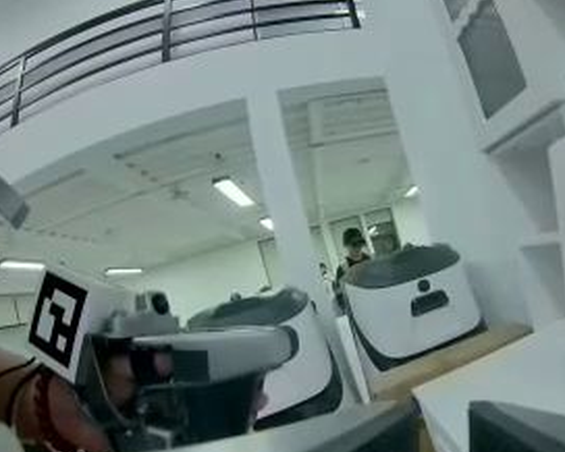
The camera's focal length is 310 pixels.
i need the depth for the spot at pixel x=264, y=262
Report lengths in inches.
197.9 in
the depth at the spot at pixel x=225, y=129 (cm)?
300.0 cm
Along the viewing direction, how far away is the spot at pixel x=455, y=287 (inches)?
43.6 in
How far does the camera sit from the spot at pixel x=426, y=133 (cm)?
154.8 cm
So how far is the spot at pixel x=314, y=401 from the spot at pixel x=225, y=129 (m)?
2.517 m
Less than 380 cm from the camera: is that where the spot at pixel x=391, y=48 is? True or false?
True
